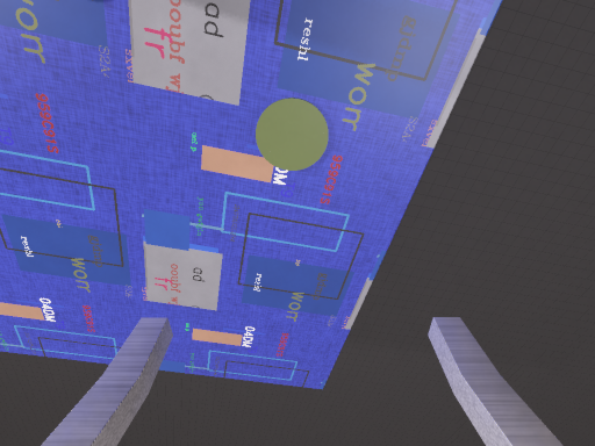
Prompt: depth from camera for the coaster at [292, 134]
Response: About 36.7 cm.

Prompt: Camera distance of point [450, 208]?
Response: About 123.0 cm.

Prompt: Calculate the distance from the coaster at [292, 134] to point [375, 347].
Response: About 160.3 cm.

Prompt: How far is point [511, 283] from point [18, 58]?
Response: About 176.3 cm.

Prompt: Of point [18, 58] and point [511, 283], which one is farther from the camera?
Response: Point [511, 283].

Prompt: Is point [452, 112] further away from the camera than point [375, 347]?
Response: Nope.

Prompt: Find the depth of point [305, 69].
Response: About 33.4 cm.

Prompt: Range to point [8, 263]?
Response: About 47.7 cm.

